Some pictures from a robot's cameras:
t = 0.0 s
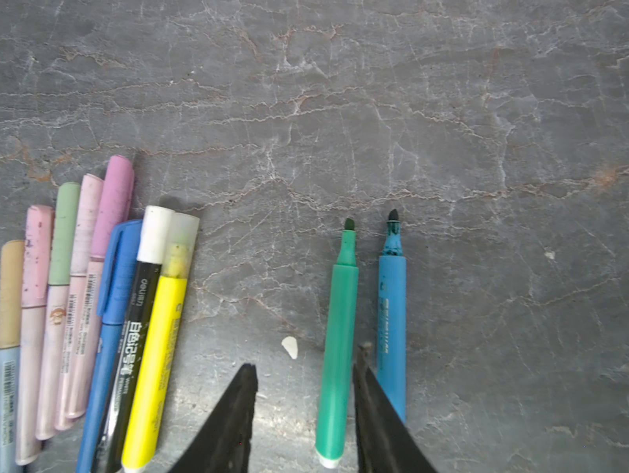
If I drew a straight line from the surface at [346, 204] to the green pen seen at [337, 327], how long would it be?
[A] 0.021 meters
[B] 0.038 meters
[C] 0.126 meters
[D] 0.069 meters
[D]
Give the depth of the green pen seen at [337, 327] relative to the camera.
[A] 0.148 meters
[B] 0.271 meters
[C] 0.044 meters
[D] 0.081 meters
[A]
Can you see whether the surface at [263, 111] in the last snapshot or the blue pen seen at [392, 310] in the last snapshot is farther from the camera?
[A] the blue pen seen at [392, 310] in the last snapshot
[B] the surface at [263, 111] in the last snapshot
[B]
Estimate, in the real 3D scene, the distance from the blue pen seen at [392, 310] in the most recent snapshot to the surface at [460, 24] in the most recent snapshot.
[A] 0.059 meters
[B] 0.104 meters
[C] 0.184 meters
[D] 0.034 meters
[C]
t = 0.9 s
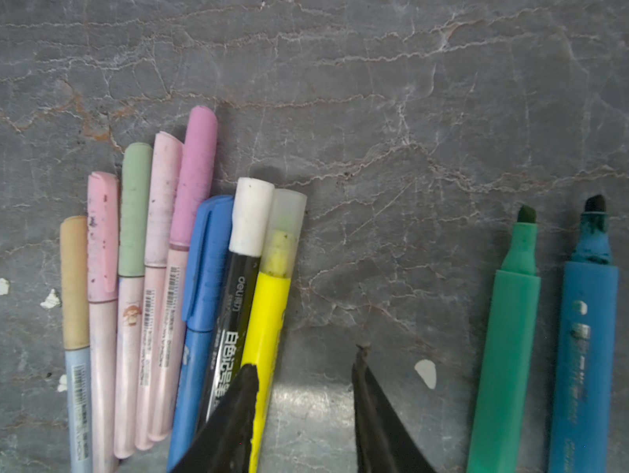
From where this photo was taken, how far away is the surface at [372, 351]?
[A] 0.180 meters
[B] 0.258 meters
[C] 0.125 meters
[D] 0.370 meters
[C]
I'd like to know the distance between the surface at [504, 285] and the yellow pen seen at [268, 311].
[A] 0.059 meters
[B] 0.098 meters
[B]
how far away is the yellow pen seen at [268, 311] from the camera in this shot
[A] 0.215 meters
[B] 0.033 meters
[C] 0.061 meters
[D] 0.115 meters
[D]
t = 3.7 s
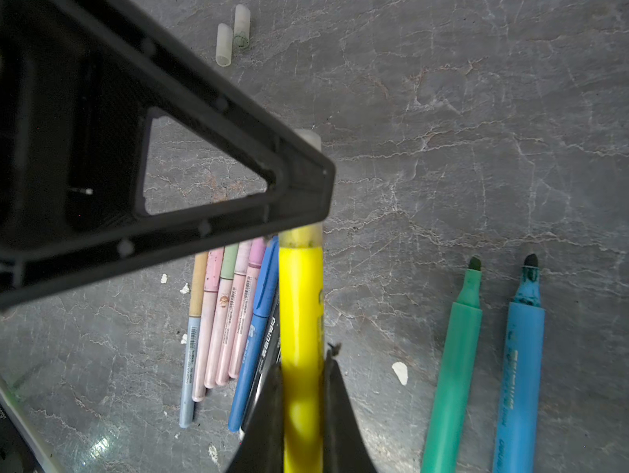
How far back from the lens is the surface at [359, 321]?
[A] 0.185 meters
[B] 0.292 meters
[A]
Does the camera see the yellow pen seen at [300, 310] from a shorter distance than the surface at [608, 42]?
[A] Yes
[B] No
[A]
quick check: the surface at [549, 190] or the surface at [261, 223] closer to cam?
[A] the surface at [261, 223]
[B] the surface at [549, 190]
[A]
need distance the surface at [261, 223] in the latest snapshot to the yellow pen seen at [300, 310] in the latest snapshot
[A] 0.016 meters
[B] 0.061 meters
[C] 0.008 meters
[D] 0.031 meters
[D]
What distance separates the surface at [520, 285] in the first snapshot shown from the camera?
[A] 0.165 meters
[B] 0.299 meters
[A]
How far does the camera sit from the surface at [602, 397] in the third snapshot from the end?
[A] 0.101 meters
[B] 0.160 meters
[B]
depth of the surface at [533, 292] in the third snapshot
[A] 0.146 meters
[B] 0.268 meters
[A]
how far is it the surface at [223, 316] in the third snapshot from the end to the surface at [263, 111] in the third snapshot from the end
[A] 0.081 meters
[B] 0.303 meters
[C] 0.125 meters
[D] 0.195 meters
[C]
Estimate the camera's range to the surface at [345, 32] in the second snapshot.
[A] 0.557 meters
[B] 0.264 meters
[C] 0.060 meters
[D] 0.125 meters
[D]
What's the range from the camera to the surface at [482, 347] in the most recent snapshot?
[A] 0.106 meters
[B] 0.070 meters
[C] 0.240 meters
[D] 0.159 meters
[D]
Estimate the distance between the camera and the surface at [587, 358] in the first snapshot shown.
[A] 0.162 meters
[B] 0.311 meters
[A]
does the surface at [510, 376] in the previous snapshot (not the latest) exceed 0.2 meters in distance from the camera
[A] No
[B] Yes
[A]
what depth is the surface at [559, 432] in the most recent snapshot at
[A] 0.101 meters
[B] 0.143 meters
[B]
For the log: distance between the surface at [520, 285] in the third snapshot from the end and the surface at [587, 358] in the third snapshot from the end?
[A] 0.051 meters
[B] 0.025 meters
[A]
